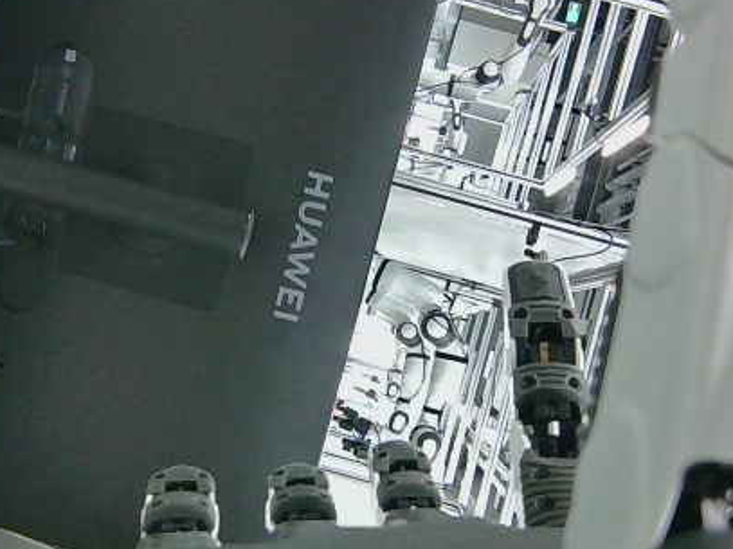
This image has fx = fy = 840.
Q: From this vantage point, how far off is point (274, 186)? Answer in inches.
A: 23.4
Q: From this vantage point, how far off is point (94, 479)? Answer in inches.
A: 24.2
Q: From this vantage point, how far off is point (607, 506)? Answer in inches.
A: 2.9
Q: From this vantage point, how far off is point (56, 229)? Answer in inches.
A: 23.8
